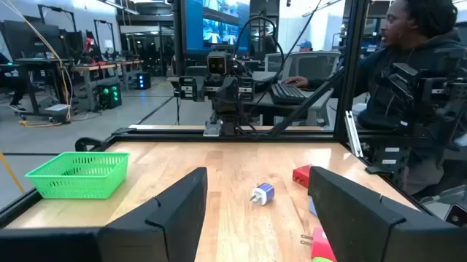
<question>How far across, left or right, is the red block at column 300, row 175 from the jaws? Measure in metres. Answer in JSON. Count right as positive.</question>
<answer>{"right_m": 0.133}</answer>
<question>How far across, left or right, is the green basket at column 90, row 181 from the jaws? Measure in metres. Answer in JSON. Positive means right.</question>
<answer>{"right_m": -0.277}</answer>
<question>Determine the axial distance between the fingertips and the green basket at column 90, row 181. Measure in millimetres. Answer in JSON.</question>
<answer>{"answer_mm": 276}</answer>
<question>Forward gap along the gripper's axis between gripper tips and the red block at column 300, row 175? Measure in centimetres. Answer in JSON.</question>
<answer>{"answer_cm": 36.3}</answer>
